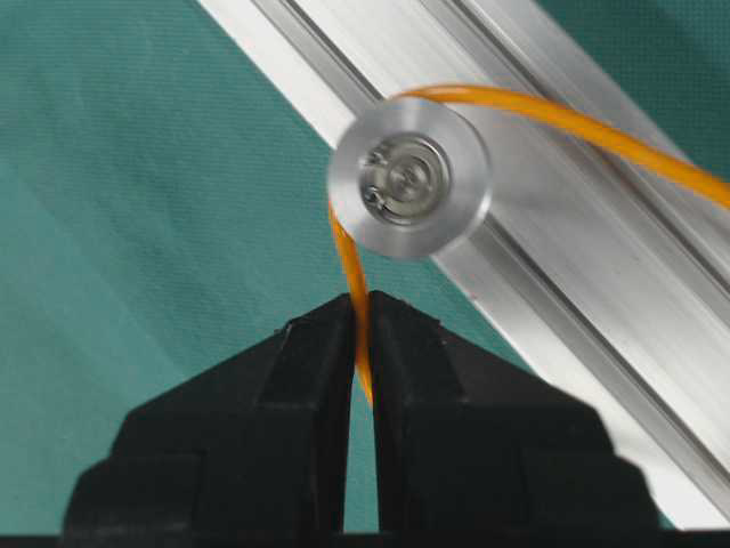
3D distance between the rail @ [592, 228] and the surface at [313, 198] ... 3.3 in
range the surface at [96, 354] to the surface at [727, 497] ... 7.6 in
farthest of the surface at [727, 497] and the surface at [183, 238] ... the surface at [183, 238]
camera range to the rail @ [592, 228] ... 6.9 in
nearer of the surface at [96, 354] and the surface at [165, 465] ... the surface at [165, 465]
the surface at [19, 33] distance from the surface at [49, 443] ... 5.5 in
the surface at [19, 33] observed depth ... 9.5 in
camera range gap the surface at [49, 443] over the surface at [313, 198] ... 1.5 in
